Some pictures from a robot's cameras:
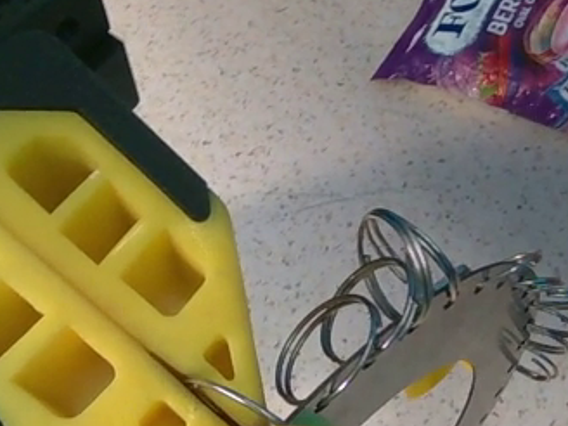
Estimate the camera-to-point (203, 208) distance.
Approximately 10.6 centimeters
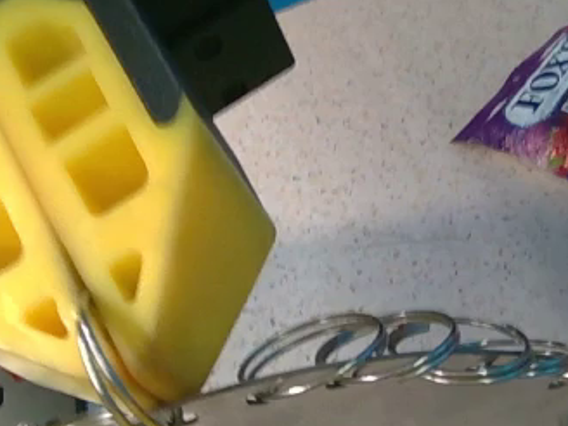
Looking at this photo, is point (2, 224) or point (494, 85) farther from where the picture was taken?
Point (494, 85)
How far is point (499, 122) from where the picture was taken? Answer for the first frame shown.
Approximately 40.7 centimeters
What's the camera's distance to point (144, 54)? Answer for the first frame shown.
Approximately 51.7 centimeters
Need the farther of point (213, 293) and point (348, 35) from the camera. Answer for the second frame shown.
Point (348, 35)
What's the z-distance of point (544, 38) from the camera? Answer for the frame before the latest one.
Approximately 39.2 centimeters
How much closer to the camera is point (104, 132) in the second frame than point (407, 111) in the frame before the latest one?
33.3 centimeters
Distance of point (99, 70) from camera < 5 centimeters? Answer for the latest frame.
No
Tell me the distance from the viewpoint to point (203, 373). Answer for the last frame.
Approximately 9.8 centimeters
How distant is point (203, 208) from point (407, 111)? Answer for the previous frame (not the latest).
Approximately 34.2 centimeters
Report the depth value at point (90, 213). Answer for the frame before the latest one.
Approximately 10.3 centimeters
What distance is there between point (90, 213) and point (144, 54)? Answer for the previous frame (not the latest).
Approximately 43.8 centimeters
